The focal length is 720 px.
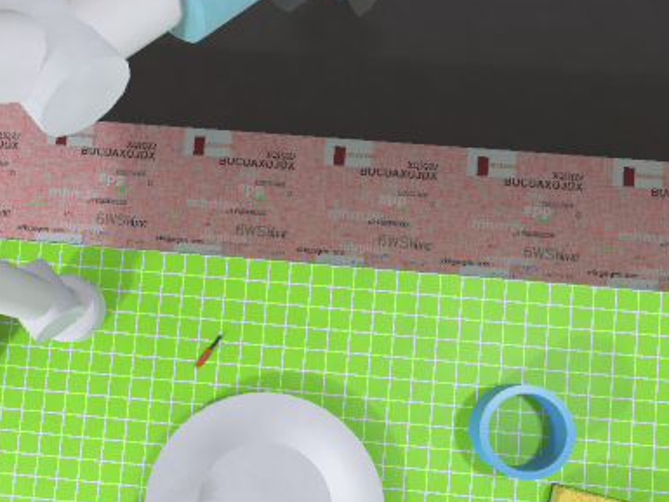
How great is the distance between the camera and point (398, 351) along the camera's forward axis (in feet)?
2.500

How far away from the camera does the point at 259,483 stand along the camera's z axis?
729 millimetres

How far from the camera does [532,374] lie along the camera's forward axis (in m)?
0.764

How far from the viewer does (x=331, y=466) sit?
731mm

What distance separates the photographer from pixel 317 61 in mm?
1134

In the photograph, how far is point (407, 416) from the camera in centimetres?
75.1

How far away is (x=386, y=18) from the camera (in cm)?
99.1

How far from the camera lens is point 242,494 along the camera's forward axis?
2.383ft

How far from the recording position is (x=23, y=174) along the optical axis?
1.447 m
